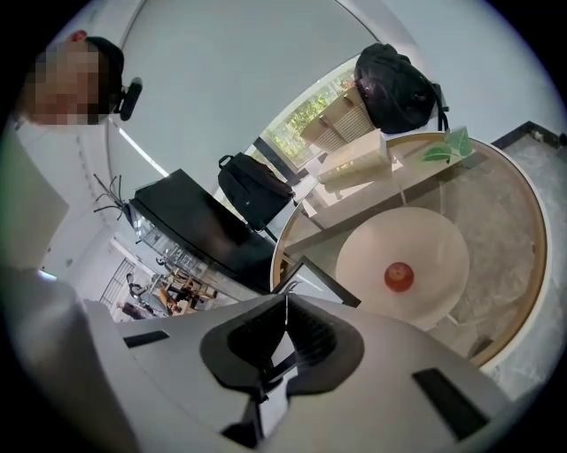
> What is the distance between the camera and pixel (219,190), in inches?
44.4 in
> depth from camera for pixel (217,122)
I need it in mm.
727 mm
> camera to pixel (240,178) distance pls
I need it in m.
0.823 m
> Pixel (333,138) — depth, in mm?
553 mm
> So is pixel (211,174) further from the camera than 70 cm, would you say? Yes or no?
Yes
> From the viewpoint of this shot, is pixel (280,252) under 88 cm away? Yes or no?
Yes
